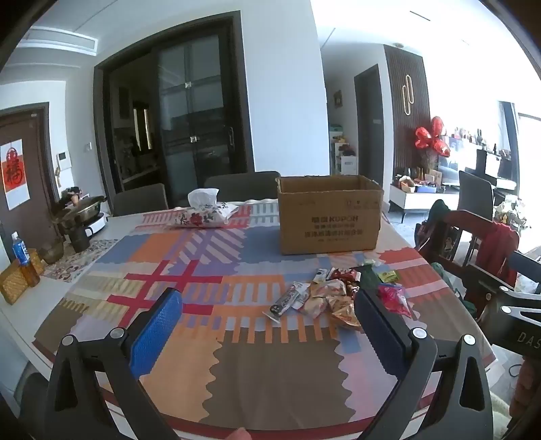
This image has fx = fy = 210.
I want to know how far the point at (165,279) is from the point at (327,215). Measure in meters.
0.385 m

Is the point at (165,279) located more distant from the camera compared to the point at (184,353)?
yep

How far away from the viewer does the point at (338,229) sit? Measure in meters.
0.437 m

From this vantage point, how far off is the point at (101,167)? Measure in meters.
1.517 m

